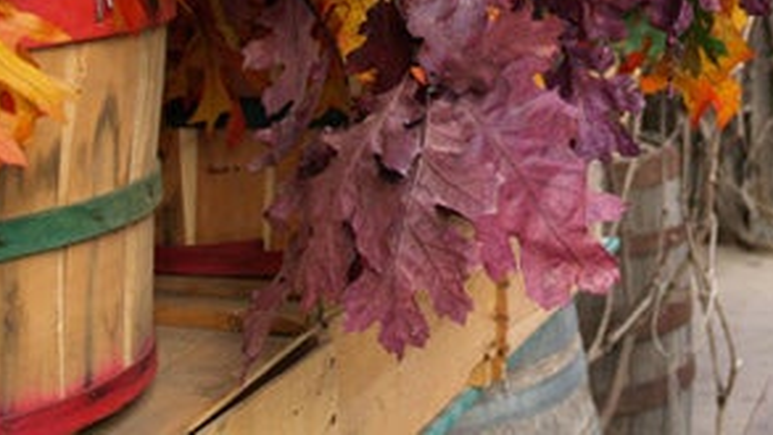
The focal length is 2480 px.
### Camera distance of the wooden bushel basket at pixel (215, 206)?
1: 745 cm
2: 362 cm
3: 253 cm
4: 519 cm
2

